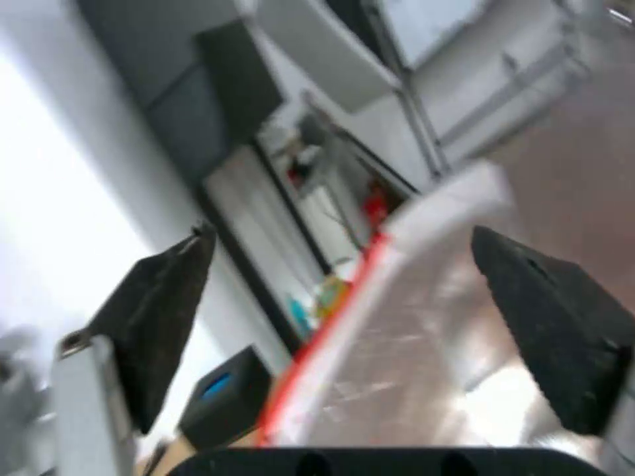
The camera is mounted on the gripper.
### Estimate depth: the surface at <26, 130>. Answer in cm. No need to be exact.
68 centimetres

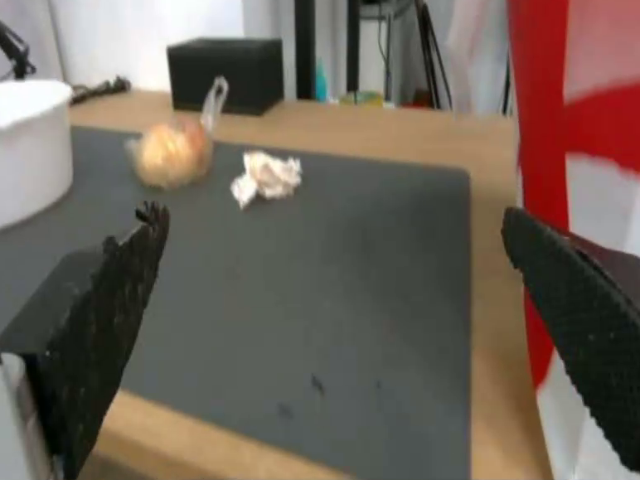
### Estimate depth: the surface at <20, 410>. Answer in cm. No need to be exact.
6 centimetres

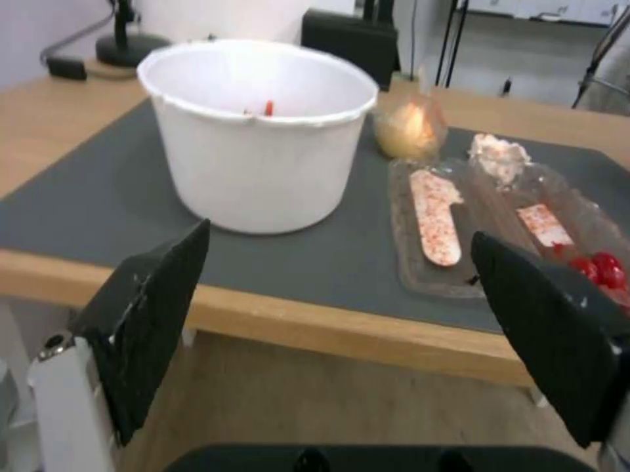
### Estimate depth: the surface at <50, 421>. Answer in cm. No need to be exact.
6 centimetres

